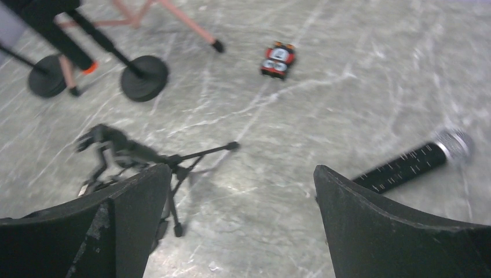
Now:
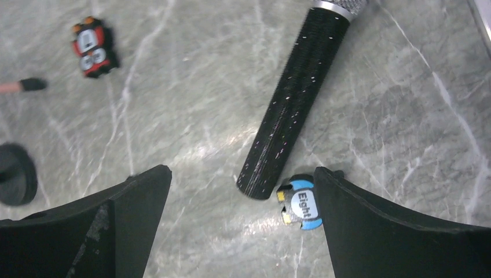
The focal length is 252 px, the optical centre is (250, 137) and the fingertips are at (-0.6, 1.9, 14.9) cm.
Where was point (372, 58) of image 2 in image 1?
[440, 191]
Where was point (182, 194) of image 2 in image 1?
[261, 178]
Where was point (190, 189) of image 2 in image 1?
[270, 180]
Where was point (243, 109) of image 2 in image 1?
[344, 161]
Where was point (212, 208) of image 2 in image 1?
[276, 202]
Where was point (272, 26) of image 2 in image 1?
[394, 133]
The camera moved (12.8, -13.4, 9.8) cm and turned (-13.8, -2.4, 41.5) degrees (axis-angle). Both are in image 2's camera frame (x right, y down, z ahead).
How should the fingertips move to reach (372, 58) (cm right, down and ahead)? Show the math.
Same point in image 1: (440, 191)
Lens distortion: small
Without the rotation = (440, 191) rotated by (13.8, 2.4, -41.5) degrees = (430, -18)
Parallax in y = -18 − 58 = -76 px
Pixels from centre = -18 − 137 = -155 px
Depth = (focal length × move down − pixels from centre × move ahead) / parallax = (252 × (-13.4) − (-155) × 9.8) / (-76) = (-3376.8 − (-1519)) / (-76) = -1857.8 / (-76) = 24.4 cm
Right of the camera ≈ 12.0 cm
Down from the camera ≈ -7.8 cm
Offset = (right, down, depth) − fingertips = (12.0, -7.8, 24.4) − (-0.6, 1.9, 14.9) = (12.6, -9.7, 9.5) cm
Between the fingers? no
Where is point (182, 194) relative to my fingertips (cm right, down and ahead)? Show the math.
Same point in image 1: (261, 178)
Lens distortion: small
Without the rotation = (261, 178) rotated by (13.8, 2.4, -41.5) degrees = (274, 101)
Parallax in y = 101 − 194 = -93 px
Pixels from centre = 101 − 137 = -36 px
Depth = (focal length × move down − pixels from centre × move ahead) / parallax = (252 × (-13.4) − (-36) × 9.8) / (-93) = (-3376.8 − (-352.8)) / (-93) = -3024 / (-93) = 32.5 cm
Right of the camera = (x − centre x) × depth / focal length = (182 − 250) × 32.5 / 252 = -8.8 cm
Down from the camera = (y − centre y) × depth / focal length = (194 − 137) × 32.5 / 252 = 7.4 cm
Offset = (right, down, depth) − fingertips = (-8.8, 7.4, 32.5) − (-0.6, 1.9, 14.9) = (-8.2, 5.5, 17.6) cm
Between the fingers? no
